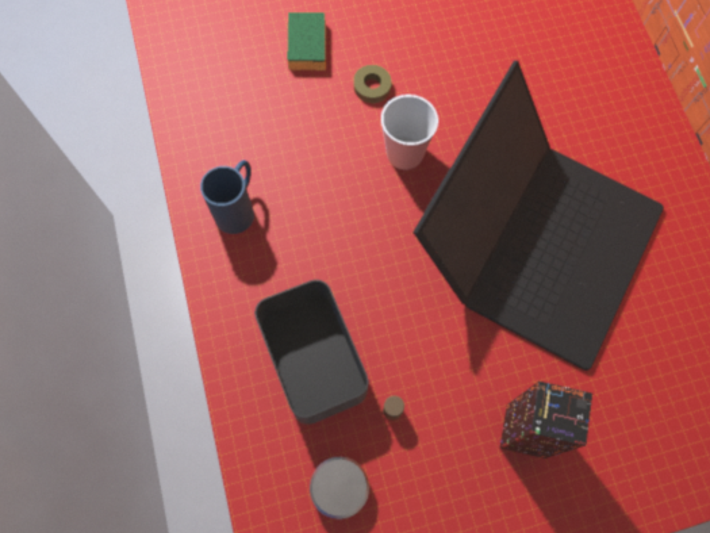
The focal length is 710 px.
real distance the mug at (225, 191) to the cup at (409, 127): 0.33 m
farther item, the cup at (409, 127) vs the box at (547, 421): The cup
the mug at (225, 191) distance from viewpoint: 1.17 m
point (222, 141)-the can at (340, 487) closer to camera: The can at (340, 487)
